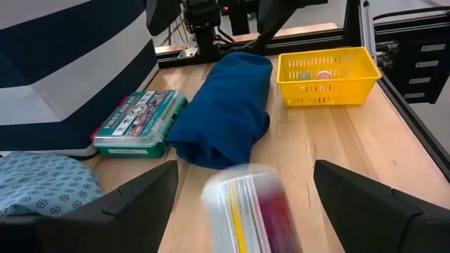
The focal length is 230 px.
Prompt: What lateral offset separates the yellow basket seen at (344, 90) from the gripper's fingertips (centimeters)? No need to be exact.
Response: right: 17

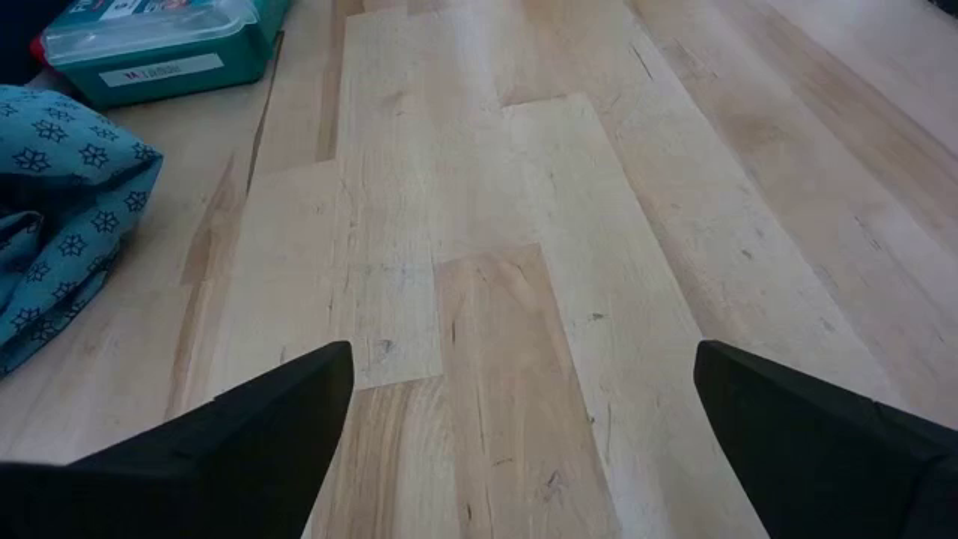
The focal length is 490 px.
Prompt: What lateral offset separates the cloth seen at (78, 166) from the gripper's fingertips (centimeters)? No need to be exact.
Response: left: 17

